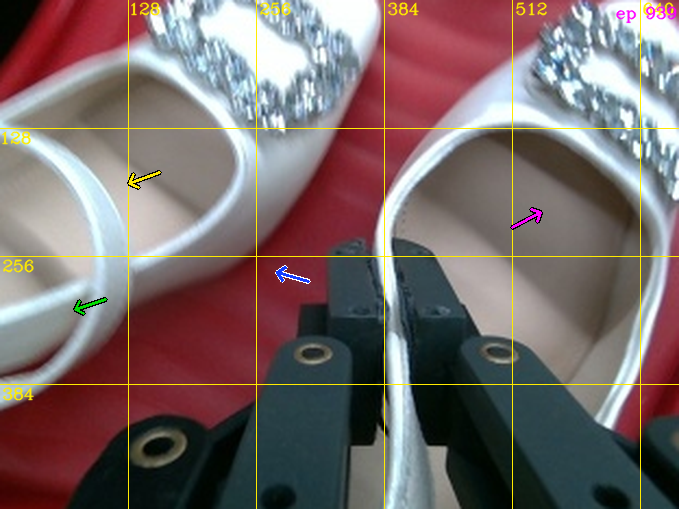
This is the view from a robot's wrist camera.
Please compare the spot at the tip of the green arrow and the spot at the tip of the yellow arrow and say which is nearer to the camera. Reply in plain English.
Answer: Should be the spot at the tip of the green arrow.
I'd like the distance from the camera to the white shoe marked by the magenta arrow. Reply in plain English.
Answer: Looks like 15 centimetres.
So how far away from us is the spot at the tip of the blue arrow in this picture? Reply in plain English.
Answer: 16 centimetres from the camera.
